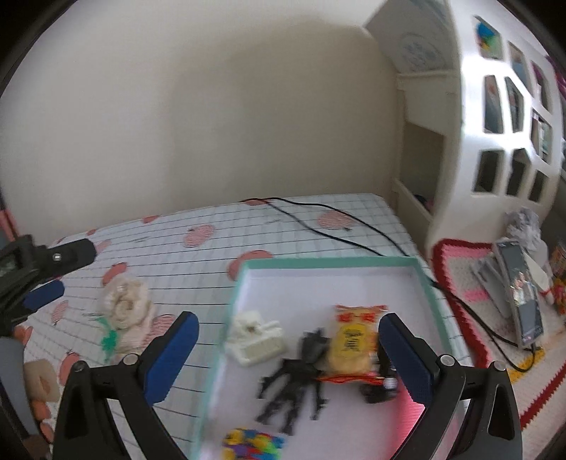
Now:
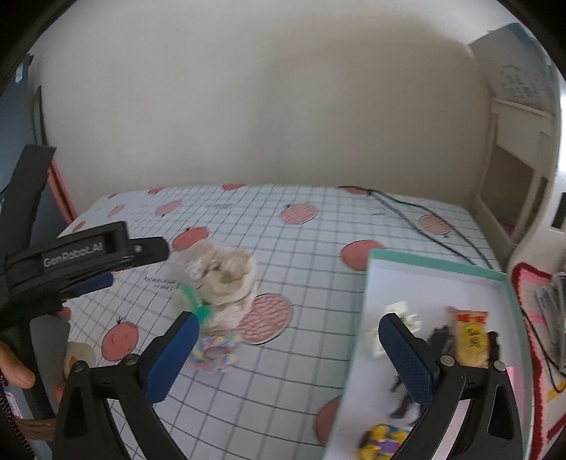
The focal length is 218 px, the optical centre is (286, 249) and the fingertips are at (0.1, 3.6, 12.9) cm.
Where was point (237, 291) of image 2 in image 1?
[131, 315]
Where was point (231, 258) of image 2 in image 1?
[130, 288]
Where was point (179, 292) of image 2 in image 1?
[100, 322]
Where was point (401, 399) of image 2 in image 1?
[266, 405]
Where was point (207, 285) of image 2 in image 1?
[116, 313]
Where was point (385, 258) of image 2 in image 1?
[262, 266]
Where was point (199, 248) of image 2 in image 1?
[114, 282]
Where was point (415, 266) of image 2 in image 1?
[296, 269]
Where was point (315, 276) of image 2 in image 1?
[201, 294]
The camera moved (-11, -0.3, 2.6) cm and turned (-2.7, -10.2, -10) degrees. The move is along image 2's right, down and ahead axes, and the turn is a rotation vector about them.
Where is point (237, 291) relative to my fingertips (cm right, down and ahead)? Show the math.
Match in image 1: (131, 315)
Lens distortion: too large to triangulate
Estimated depth ~ 21.7 cm
Right of the camera = (x - centre x) * depth / focal length = (237 - 286) * 21.7 / 218 = -4.9 cm
Down from the camera = (y - centre y) * depth / focal length = (291 - 249) * 21.7 / 218 = 4.2 cm
Offset = (right, down, depth) - fingertips = (-4.9, 4.2, 21.7) - (0.1, 3.6, 12.9) = (-5.0, 0.6, 8.8) cm
Between the fingers? no
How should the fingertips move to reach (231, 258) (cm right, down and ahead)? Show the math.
Match in image 1: (130, 288)
Lens distortion: too large to triangulate
Estimated depth ~ 25.2 cm
Right of the camera ~ -6.5 cm
Down from the camera ~ 1.1 cm
Offset = (right, down, depth) - fingertips = (-6.5, 1.1, 25.2) - (0.1, 3.6, 12.9) = (-6.6, -2.5, 12.3) cm
Between the fingers? no
